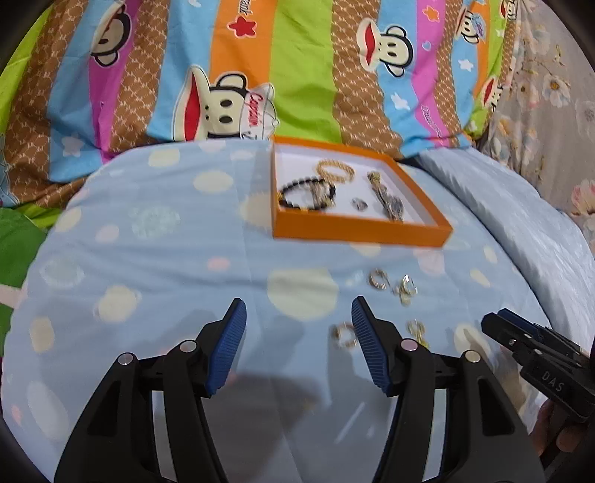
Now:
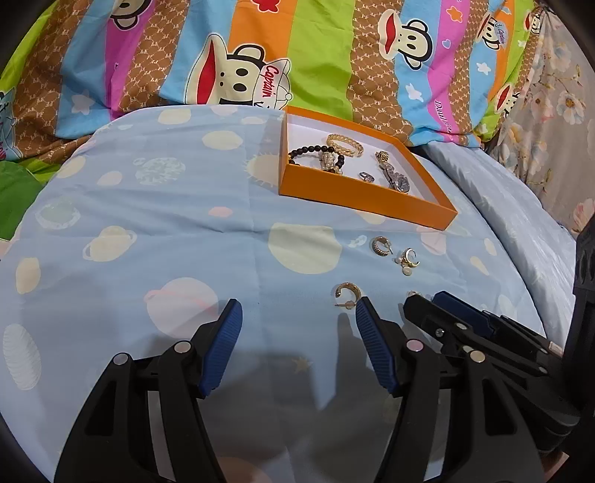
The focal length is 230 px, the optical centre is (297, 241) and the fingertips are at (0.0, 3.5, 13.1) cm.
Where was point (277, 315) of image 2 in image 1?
[281, 361]
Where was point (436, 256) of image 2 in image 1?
[434, 279]
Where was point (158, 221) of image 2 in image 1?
[160, 278]
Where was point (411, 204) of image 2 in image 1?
[407, 230]
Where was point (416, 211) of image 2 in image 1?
[412, 235]
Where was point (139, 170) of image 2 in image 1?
[134, 223]
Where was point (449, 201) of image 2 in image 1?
[444, 218]
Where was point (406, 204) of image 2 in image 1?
[401, 231]
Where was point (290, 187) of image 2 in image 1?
[283, 229]
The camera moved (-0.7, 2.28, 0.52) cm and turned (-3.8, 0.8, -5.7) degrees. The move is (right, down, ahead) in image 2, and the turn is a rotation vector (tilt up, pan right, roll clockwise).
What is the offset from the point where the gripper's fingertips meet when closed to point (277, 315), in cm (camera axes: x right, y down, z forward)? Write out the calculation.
Same point in image 1: (281, 361)
Lens distortion: too large to triangulate
Depth by eye ~ 12.8 cm
Right of the camera ~ -1.1 cm
Down from the camera ~ 4.3 cm
Offset = (right, down, depth) - fingertips = (-1.1, 4.3, 12.8) - (0.0, 3.5, 13.1) = (-1.1, 0.8, -0.3) cm
Between the fingers? yes
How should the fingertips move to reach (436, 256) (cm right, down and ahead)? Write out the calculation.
Same point in image 1: (434, 279)
Lens distortion: too large to triangulate
Depth by eye ~ 20.3 cm
Right of the camera ~ 14.1 cm
Down from the camera ~ 1.6 cm
Offset = (right, down, depth) - fingertips = (14.1, 1.6, 20.3) - (0.0, 3.5, 13.1) = (14.1, -1.9, 7.2) cm
Between the fingers? no
